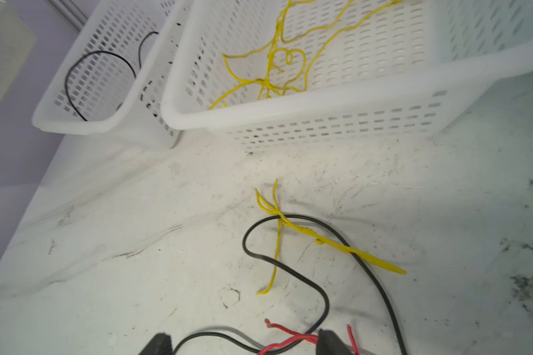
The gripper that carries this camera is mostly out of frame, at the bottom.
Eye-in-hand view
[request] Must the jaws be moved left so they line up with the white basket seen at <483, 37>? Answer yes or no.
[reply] no
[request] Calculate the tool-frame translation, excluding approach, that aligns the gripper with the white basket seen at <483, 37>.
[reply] Go 17.1 cm to the right and 11.0 cm up.
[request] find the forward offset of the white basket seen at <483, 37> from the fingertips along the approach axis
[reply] 13.5 cm more.
